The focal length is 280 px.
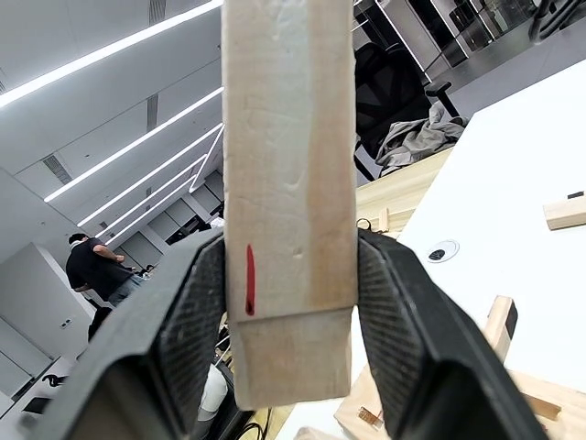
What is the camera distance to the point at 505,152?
585 mm

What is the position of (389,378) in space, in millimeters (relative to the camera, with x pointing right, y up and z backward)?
(23, -35, -65)

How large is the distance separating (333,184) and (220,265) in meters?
0.041

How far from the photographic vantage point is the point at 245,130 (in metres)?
0.082

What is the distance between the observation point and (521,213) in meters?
0.429

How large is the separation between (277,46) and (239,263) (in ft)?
0.213

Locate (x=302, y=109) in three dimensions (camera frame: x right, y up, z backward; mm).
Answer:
(3, 35, -83)

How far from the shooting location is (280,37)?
0.268 feet

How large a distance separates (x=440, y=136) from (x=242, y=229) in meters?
1.541

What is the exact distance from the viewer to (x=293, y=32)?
0.082m

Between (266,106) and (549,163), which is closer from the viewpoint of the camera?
(266,106)

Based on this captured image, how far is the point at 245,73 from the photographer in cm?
8.2

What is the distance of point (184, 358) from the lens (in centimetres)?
6.1

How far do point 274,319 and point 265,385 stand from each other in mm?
22

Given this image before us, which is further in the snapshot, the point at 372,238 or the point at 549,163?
the point at 549,163

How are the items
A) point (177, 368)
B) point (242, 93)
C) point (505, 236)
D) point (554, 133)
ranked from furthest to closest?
point (554, 133) → point (505, 236) → point (242, 93) → point (177, 368)

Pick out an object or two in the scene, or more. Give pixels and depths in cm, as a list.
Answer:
- raised leg (289, 183): 8.2 cm

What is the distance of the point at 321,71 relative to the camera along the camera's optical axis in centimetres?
8.3
